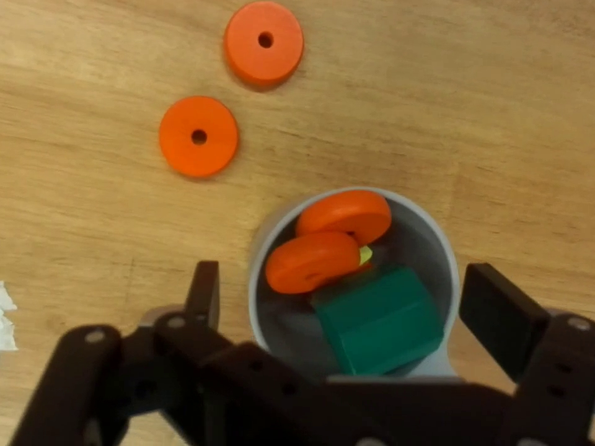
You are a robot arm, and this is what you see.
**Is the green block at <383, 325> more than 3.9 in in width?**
no

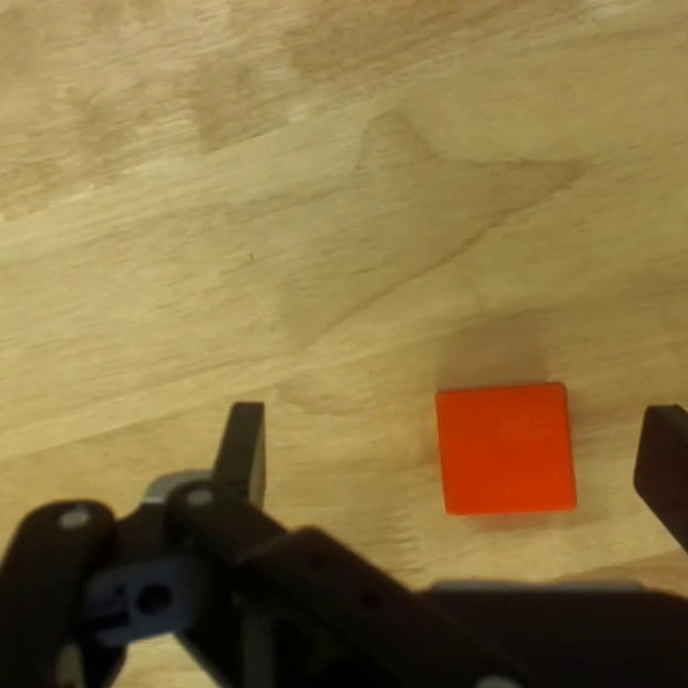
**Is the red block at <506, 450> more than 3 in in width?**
no

